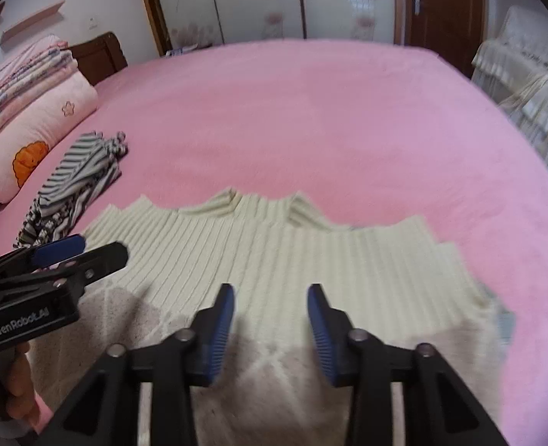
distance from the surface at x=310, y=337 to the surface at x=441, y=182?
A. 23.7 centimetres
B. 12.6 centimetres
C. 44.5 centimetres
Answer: A.
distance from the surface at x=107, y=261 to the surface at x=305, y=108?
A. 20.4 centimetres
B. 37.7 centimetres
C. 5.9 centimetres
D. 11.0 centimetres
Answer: B.
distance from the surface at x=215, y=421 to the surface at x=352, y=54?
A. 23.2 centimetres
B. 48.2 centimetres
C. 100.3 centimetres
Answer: C.
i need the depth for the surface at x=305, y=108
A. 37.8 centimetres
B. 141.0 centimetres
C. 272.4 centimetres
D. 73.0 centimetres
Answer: A.
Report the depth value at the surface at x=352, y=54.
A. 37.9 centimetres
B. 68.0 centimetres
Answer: B.
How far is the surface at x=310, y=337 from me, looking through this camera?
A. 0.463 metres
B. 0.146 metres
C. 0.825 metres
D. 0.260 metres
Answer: B.
